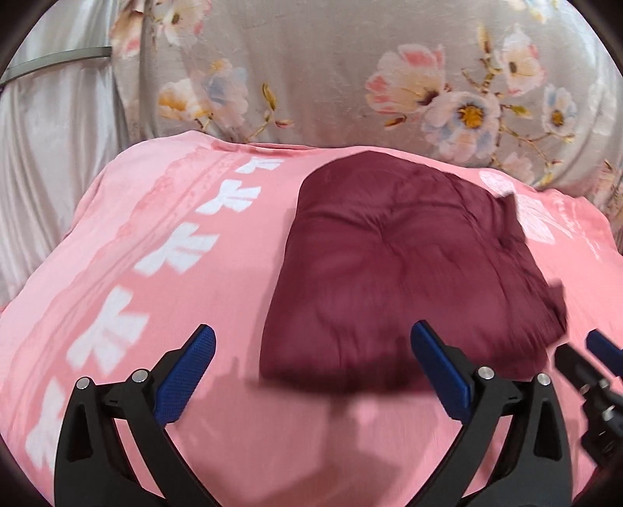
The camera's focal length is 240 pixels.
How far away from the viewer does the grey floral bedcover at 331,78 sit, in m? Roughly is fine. Its depth is about 0.40 m.
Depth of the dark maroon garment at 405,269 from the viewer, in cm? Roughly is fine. 15 cm or so.
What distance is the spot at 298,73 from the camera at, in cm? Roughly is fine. Maybe 40 cm.
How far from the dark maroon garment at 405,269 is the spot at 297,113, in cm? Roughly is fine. That's roughly 47 cm.
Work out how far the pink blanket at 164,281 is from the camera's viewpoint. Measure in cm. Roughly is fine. It's about 24 cm away.
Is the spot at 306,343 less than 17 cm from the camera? Yes.
